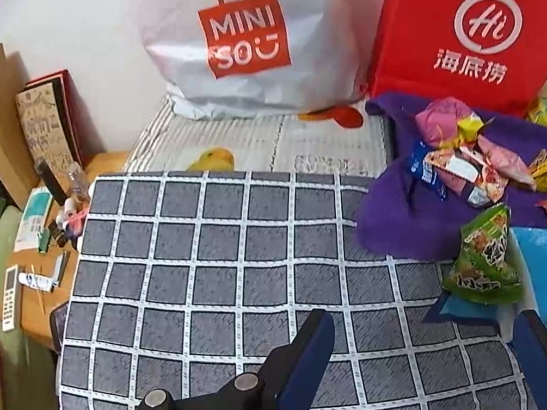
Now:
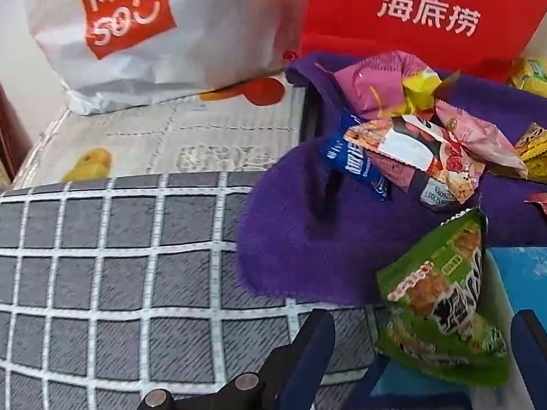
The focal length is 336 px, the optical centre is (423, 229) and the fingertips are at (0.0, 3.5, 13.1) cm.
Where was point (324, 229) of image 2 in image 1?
[412, 214]
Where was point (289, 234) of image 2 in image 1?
[396, 215]
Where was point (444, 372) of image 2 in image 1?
[485, 297]
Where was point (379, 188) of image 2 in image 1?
[441, 192]
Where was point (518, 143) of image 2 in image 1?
[531, 164]
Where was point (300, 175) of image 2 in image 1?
[398, 180]
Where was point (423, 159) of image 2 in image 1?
[472, 175]
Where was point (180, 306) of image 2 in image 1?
[318, 257]
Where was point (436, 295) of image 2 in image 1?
[486, 243]
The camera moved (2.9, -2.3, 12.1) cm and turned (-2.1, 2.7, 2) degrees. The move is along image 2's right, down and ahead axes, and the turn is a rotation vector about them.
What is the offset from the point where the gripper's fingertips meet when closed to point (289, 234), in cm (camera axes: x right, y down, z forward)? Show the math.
In image 1: (396, 215)
Lens distortion: too large to triangulate
Depth by eye ~ 14.8 cm
Right of the camera ~ -6.3 cm
Down from the camera ~ 0.2 cm
From the fingertips = (right, down, depth) - fingertips = (-6.3, 0.2, 14.8) - (0.0, 3.5, 13.1) = (-6.3, -3.3, 1.7) cm
Is that point where the fingertips would close? no
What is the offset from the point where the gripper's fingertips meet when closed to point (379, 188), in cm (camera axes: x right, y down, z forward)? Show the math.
In image 1: (441, 192)
Lens distortion: small
With the camera's turn undone = (441, 192) rotated by (2.1, -2.7, -2) degrees = (424, 179)
Parallax in x = 424 - 379 = 45 px
Pixels from centre = 424 - 423 = 1 px
Depth = (focal length * move right - pixels from centre * move ahead) / parallax = (336 * 2.9 - 1 * 12.1) / 45 = (974.4 - 12.1) / 45 = 962.3 / 45 = 21.4 cm
Right of the camera = (x - centre x) * depth / focal length = (379 - 423) * 21.4 / 336 = -2.8 cm
Down from the camera = (y - centre y) * depth / focal length = (188 - 229) * 21.4 / 336 = -2.6 cm
From the fingertips = (right, down, depth) - fingertips = (-2.8, -2.6, 21.4) - (0.0, 3.5, 13.1) = (-2.8, -6.1, 8.3) cm
Is that point where the fingertips would close? no
